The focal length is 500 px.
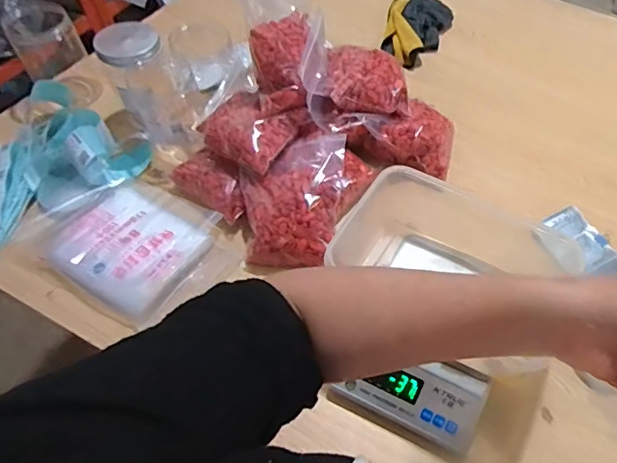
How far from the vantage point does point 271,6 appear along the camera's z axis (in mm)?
792

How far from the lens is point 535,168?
898 millimetres

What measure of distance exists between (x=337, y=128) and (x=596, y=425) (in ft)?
1.872

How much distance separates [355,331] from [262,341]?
5.9 cm

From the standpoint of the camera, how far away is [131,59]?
0.847 metres

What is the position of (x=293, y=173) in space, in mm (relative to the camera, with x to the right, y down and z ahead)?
(-18, -85, 755)

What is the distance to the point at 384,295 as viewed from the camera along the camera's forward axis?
320 mm

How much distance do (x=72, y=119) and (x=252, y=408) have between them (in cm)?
75.4

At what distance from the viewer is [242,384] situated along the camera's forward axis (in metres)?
0.288

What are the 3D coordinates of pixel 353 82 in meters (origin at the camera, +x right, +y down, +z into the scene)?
(0.074, -0.233, 0.790)

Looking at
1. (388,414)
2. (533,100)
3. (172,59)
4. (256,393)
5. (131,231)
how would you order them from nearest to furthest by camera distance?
(256,393) < (388,414) < (131,231) < (172,59) < (533,100)

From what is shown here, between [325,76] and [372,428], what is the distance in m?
0.542

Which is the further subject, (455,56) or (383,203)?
(455,56)

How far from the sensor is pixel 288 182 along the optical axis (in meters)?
0.750

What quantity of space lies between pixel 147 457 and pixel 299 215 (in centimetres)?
53.3

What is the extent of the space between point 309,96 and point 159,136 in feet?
0.855

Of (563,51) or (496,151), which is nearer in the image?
(496,151)

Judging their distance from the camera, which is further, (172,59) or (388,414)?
(172,59)

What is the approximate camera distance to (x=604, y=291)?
25.5 cm

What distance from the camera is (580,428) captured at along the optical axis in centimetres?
58.4

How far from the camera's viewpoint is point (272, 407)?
29.3 cm

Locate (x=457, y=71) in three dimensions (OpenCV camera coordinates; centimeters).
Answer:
(31.4, -33.6, 102.2)

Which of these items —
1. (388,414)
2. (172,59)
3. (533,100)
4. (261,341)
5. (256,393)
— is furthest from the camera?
(533,100)
